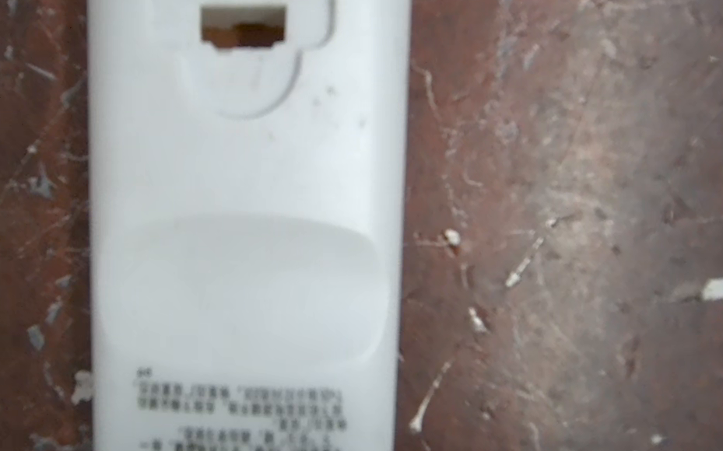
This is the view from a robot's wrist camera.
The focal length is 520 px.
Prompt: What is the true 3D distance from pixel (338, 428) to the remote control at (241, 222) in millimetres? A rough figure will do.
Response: roughly 32 mm

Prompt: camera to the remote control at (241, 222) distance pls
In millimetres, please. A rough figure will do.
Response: 74 mm or so.

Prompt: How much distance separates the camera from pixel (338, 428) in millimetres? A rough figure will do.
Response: Roughly 80 mm from the viewpoint.

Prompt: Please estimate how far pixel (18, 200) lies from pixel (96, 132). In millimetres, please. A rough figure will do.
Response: About 30 mm.

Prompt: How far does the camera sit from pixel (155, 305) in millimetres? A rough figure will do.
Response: 74 mm.

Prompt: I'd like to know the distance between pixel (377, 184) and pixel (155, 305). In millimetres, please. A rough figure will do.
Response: 37 mm or so.

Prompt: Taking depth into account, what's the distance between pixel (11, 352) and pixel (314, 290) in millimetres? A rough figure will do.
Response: approx 62 mm

